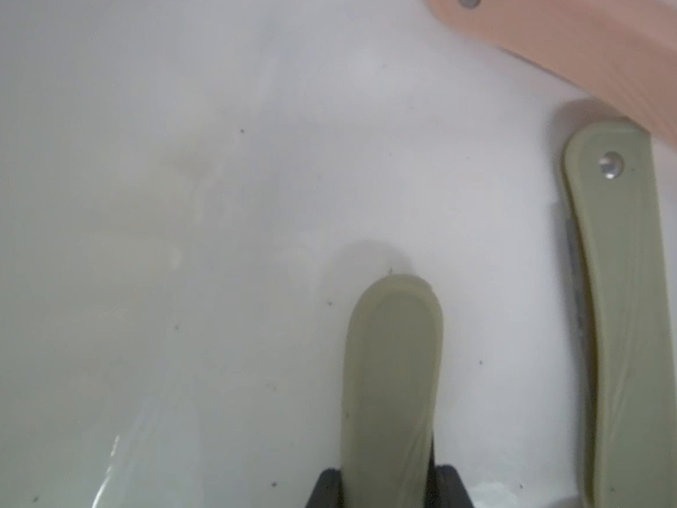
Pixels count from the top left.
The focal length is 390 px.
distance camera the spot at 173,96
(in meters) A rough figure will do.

0.09 meters

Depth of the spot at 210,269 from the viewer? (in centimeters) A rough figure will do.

9 centimeters

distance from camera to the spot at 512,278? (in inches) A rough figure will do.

4 inches

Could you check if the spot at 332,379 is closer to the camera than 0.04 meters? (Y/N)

N

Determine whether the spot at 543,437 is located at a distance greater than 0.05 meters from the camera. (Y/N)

Y

